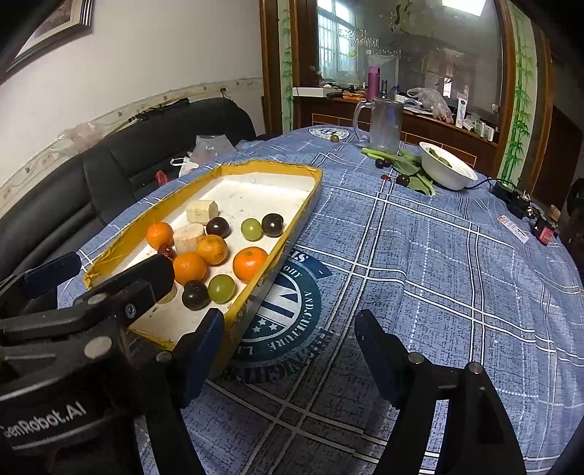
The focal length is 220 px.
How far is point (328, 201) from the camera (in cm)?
32.2
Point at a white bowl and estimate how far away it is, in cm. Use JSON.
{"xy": [457, 177], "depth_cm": 32.5}
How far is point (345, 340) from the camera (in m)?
0.17
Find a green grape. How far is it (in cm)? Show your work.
Location: (222, 286)
Opposite edges: (221, 274), (221, 303)
Apparent size = 303 − 274 = 29 px
Real size ≈ 2.5 cm
Depth = focal length × real size / apparent size = 220 × 2.5 / 29 = 19.0 cm
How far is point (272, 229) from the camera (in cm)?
25.3
